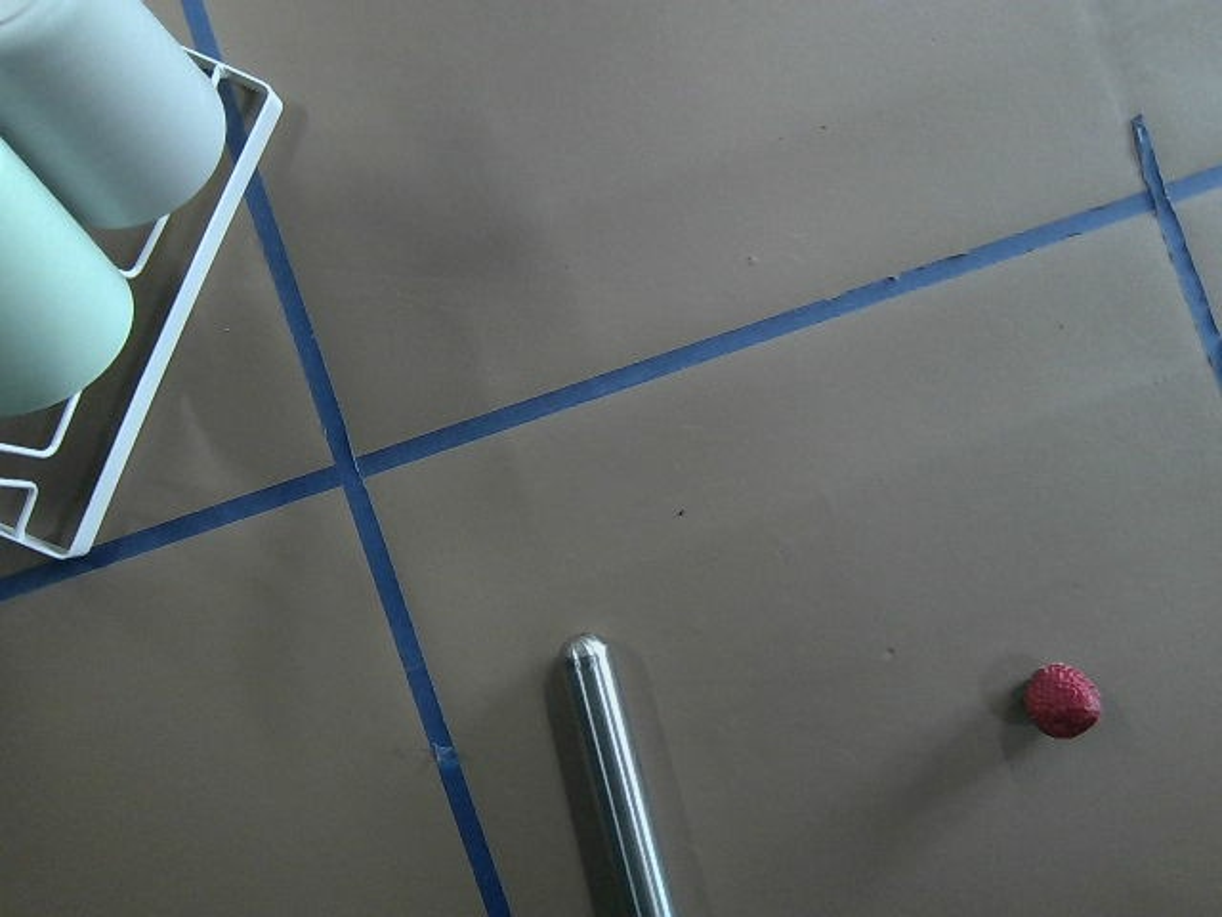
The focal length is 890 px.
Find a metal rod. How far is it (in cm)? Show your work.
Location: (587, 658)
Endpoints: (594, 783), (639, 772)
Size in the image = sqrt((639 - 594)**2 + (783 - 772)**2) = 46 px
Physical size ~ 2.0 cm
Depth = focal length * physical size / size in the image = 890 * 2.0 / 46 = 38.7 cm
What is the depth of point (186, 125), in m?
0.303
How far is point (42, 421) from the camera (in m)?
0.390
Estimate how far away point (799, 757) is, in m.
0.402
